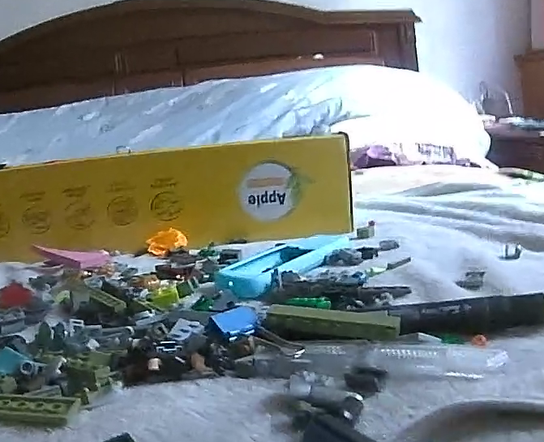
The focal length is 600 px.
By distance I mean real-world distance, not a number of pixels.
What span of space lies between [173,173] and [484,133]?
55.58 inches

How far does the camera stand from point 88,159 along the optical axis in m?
0.525

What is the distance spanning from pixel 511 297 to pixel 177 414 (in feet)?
0.564

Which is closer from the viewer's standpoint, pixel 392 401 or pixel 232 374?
pixel 392 401

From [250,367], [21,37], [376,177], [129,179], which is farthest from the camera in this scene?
[21,37]

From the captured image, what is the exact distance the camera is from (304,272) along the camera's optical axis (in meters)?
0.418

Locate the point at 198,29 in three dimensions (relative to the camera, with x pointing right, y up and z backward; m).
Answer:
(-0.260, 0.744, -2.262)

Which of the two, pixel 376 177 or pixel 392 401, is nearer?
pixel 392 401

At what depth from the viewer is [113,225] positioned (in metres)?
0.541

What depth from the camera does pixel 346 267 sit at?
432mm

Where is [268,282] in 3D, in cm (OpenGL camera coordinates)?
(-0.2, -3.8, -37.5)

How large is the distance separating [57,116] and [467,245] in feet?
5.860

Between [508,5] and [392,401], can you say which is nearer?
[392,401]

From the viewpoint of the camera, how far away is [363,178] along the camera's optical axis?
1.227m

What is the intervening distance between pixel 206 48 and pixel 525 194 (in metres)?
1.747

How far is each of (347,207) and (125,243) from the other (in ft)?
0.692

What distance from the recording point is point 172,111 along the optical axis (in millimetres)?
1809

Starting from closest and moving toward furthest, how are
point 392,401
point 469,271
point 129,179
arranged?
point 392,401
point 469,271
point 129,179

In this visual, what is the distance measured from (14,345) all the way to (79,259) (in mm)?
196

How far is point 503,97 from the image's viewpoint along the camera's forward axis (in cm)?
206.4

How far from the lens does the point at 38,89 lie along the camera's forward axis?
221.9 centimetres

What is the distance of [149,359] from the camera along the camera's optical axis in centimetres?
25.9

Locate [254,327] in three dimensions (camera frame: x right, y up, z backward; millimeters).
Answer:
(-8, -50, -286)
